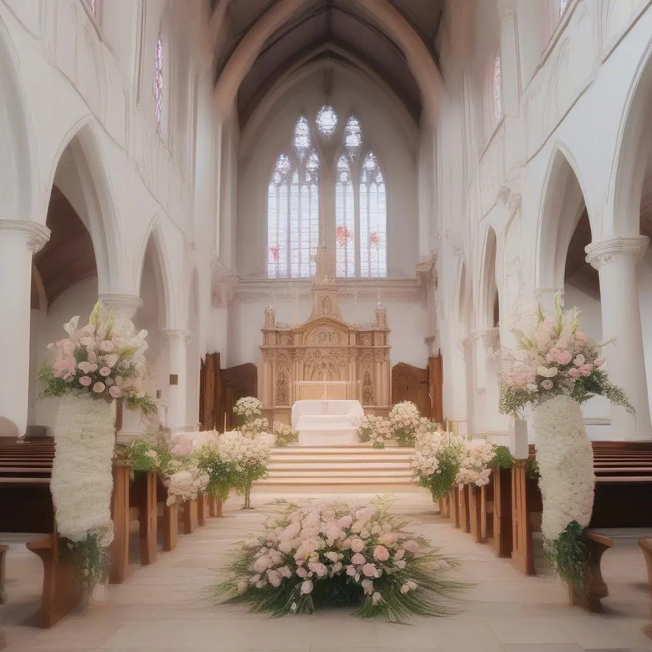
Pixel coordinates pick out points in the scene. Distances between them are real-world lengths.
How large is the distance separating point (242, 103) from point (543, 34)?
44.8 ft

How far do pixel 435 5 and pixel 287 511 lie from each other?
56.5 ft

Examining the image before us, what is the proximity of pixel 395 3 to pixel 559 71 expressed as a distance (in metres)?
10.7

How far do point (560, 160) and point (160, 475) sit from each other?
7.28m

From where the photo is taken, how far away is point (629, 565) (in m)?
5.57

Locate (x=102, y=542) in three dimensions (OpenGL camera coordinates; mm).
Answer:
(-1400, -1352, -4332)

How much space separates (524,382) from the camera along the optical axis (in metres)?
4.74

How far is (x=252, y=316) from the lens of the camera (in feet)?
73.6

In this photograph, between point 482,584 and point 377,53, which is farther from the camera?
point 377,53

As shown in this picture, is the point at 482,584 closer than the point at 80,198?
Yes

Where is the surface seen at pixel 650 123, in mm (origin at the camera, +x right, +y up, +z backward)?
(3709, 2319, -7918)

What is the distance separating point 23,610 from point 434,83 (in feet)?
56.3

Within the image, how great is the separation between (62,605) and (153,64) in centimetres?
1094

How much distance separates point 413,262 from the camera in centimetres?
2288

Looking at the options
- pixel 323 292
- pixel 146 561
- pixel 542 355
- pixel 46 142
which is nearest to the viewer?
pixel 542 355

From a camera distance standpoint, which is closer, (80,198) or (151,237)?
(80,198)

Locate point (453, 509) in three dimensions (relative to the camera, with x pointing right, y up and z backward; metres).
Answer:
(1.46, -2.09, -7.92)

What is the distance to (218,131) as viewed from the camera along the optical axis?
62.3 ft

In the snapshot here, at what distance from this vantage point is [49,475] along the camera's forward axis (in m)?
5.02

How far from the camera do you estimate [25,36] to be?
7.38 metres

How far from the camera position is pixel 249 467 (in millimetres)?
8188

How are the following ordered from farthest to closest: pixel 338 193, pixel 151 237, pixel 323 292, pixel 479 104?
1. pixel 338 193
2. pixel 323 292
3. pixel 479 104
4. pixel 151 237

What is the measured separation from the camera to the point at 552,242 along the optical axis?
1088cm
